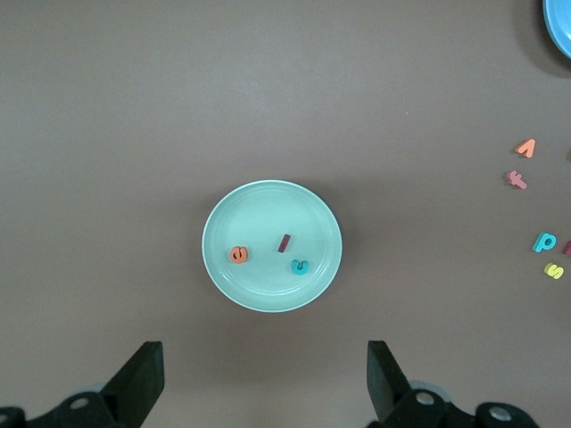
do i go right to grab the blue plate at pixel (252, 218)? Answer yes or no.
no
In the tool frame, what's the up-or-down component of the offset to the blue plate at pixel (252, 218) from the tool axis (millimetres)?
33 mm up
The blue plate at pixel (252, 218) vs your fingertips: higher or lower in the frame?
higher
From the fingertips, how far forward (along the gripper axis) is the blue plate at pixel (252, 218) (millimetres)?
338 mm
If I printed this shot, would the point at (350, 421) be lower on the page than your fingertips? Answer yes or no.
yes
